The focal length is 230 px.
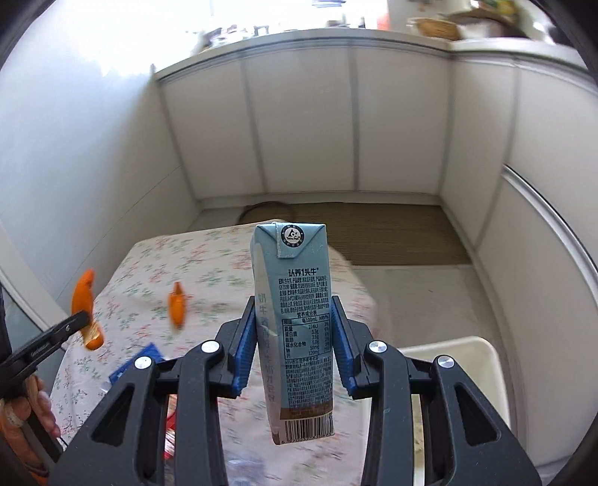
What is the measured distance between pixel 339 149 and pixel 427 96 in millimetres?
436

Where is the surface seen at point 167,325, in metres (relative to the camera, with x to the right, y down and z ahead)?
(-0.229, 0.140, 0.354)

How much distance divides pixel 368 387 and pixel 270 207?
1.068 meters

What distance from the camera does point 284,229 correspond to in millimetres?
101

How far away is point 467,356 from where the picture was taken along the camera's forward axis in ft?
0.854

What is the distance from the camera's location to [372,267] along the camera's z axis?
0.745 meters

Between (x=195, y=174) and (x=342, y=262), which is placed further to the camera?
(x=195, y=174)

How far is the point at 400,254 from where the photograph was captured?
769mm

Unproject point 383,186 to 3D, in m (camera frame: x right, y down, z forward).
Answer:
(0.389, -0.265, 0.930)

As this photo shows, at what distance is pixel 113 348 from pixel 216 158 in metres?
0.863

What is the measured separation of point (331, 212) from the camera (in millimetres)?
1008

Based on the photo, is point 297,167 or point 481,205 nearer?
point 481,205

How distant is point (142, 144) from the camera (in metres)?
0.698

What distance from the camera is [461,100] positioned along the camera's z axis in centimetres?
53.6

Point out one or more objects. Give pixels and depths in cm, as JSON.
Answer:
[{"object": "brown mat", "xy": [374, 232], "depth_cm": 87.6}, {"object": "white bin", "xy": [467, 351], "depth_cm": 25.8}, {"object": "light blue milk carton", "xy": [295, 318], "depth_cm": 9.7}]

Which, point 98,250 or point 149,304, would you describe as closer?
point 149,304

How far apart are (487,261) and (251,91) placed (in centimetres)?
101.4

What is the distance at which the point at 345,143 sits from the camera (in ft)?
2.707
